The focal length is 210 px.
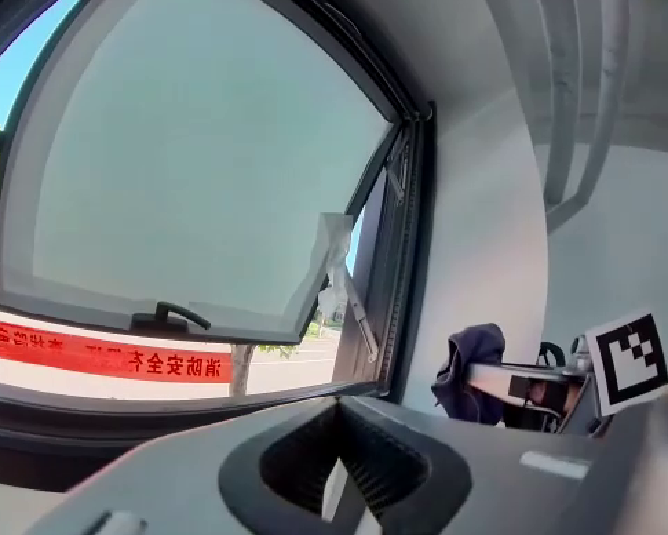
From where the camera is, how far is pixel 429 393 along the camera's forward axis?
36.7 cm

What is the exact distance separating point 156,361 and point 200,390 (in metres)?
0.93

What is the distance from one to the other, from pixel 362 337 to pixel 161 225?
0.52 meters

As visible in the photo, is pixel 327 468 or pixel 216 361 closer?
pixel 327 468

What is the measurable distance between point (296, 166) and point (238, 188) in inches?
5.90

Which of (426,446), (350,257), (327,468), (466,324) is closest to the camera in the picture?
(426,446)

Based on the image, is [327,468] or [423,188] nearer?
[327,468]

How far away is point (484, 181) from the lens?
420mm

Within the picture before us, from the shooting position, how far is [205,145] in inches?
13.91

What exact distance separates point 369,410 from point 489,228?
46.8cm

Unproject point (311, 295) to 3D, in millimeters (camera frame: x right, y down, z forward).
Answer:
(-66, 83, 610)

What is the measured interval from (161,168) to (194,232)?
0.464ft

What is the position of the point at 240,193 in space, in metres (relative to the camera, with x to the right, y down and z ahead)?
(-0.202, -0.164, 0.429)

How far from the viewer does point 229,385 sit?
3165 millimetres

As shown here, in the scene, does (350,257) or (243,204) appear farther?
(350,257)

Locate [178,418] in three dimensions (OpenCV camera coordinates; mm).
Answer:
(-173, 157, 159)

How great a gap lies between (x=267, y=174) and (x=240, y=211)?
0.342ft

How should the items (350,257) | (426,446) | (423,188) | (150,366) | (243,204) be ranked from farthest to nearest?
1. (150,366)
2. (350,257)
3. (423,188)
4. (243,204)
5. (426,446)

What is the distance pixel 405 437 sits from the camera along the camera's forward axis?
5.8cm

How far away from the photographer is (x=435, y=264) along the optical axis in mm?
451

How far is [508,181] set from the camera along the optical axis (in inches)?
14.88

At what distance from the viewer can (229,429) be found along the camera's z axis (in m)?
0.06

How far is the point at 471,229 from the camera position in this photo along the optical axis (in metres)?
0.41
